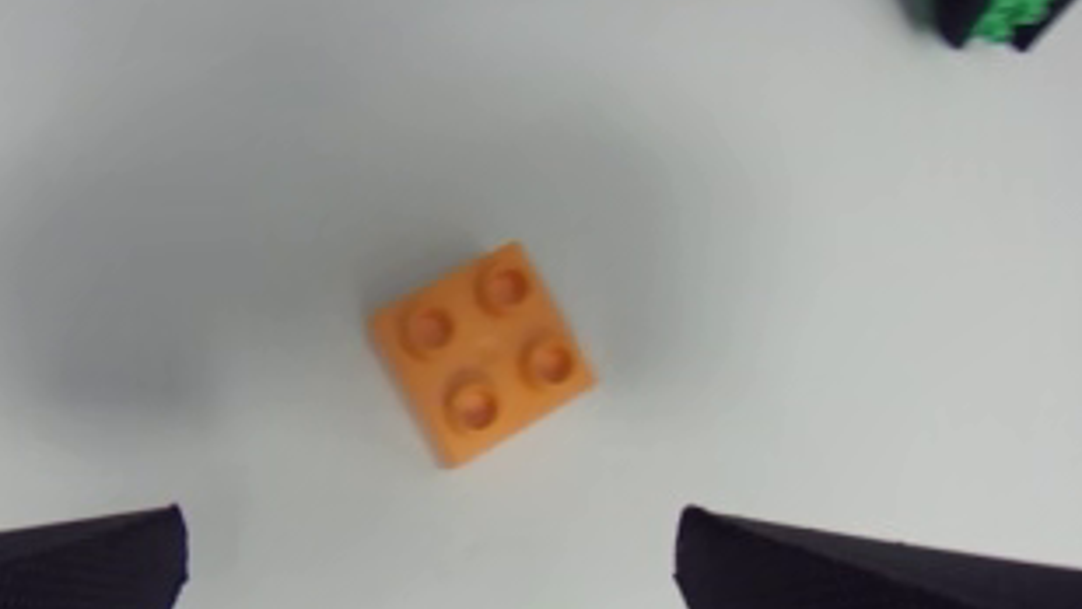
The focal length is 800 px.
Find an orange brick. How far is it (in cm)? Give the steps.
Position in the image: (488, 355)
Edge pixels: (403, 395), (558, 306)
Size in the image = sqrt((558 - 403)^2 + (395 - 306)^2) = 179 px
True size: about 3.3 cm
Distance = focal length * true size / size in the image = 800 * 3.3 / 179 = 14.7 cm
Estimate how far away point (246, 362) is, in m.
0.158
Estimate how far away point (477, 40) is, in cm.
17.9
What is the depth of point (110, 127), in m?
0.163
